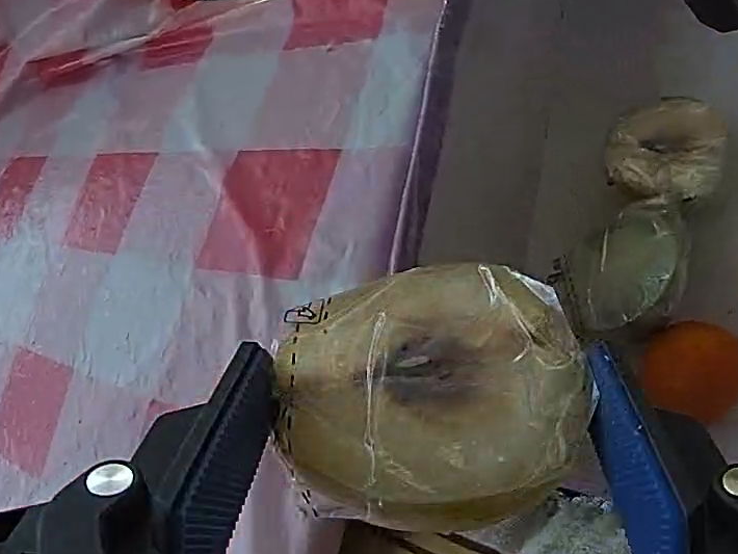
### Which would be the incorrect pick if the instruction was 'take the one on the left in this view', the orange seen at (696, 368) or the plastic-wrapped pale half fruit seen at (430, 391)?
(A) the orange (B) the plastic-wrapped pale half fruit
A

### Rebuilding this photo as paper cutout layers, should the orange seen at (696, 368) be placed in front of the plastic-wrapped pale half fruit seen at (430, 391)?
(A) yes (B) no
B

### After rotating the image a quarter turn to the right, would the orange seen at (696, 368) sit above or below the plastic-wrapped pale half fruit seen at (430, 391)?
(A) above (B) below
B

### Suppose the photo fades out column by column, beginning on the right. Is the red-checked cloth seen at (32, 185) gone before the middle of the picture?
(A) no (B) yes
A

